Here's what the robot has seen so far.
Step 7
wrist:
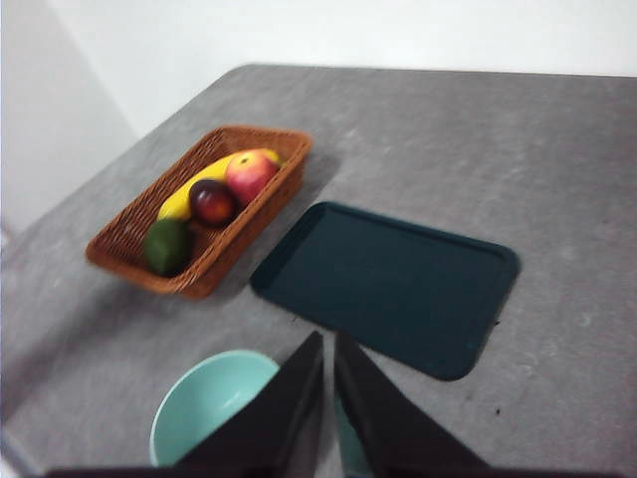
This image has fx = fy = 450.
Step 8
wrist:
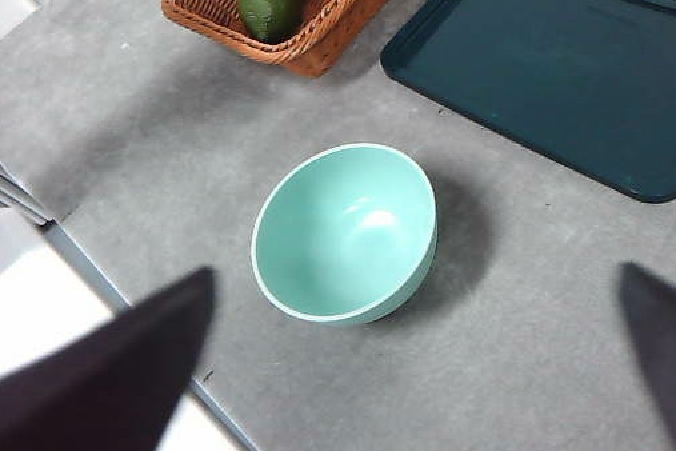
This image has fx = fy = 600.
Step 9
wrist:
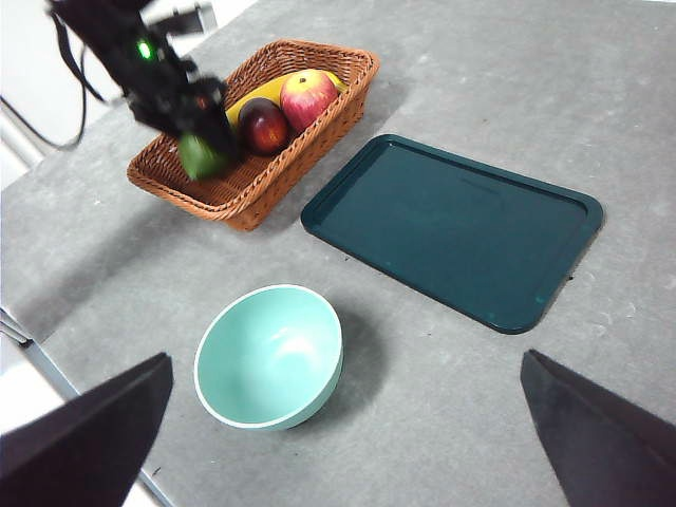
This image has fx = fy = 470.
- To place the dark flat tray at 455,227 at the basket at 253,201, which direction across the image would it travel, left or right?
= left
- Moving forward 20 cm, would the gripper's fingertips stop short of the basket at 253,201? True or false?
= true
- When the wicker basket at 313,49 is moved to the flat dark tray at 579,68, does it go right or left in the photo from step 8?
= right
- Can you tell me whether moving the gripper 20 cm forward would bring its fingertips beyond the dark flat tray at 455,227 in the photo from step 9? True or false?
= false
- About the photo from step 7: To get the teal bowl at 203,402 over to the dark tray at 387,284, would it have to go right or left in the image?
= right
